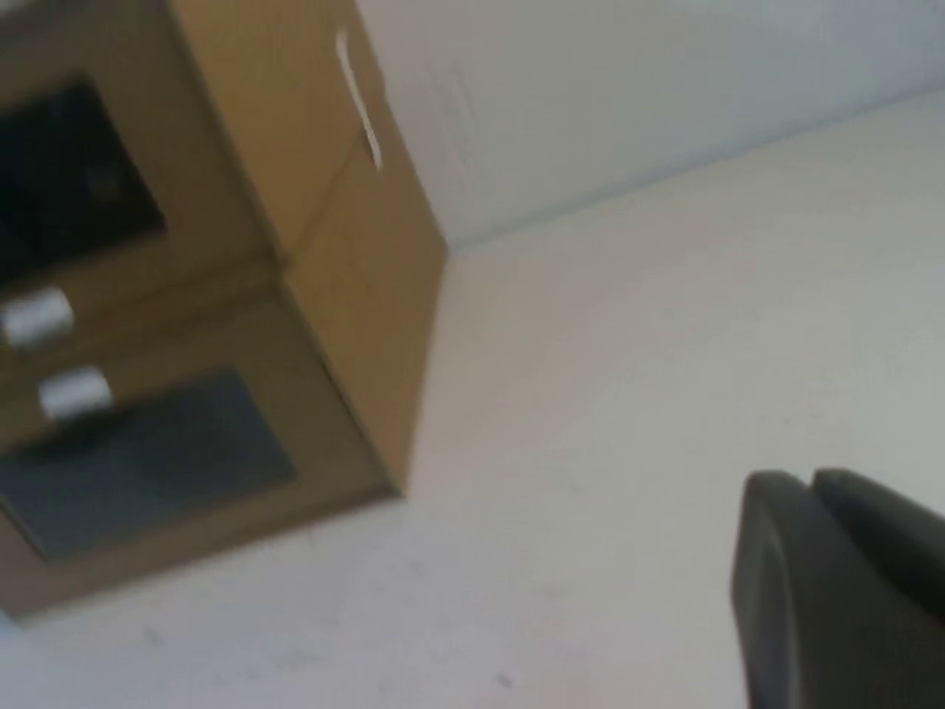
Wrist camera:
(1) The tag @ (77,392): how wide?
Solution: I'd put it at 2.3cm.
(2) quick check: the tag @ (77,392) or the white handle @ (343,33) closer to cam?
Solution: the tag
